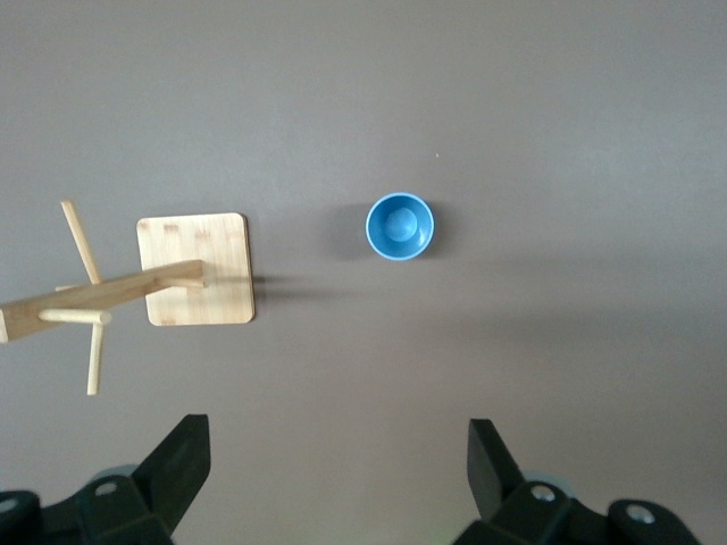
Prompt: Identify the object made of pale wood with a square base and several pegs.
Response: A wooden mug rack

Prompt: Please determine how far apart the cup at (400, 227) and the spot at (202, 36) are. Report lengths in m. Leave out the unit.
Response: 0.378

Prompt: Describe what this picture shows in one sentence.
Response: A wooden stand with pegs and a small blue cup are on a plain grey surface, with black gripper parts visible along the bottom edge.

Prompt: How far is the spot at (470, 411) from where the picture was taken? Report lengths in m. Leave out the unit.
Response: 0.651

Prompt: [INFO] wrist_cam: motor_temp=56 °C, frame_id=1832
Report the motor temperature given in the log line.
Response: The motor temperature is 56 °C.

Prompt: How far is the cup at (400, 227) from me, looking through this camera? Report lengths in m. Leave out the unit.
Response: 0.608

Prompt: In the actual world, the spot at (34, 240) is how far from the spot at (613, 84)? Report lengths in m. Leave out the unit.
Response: 0.855

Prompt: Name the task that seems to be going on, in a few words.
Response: Possibly hanging a cup on a rack

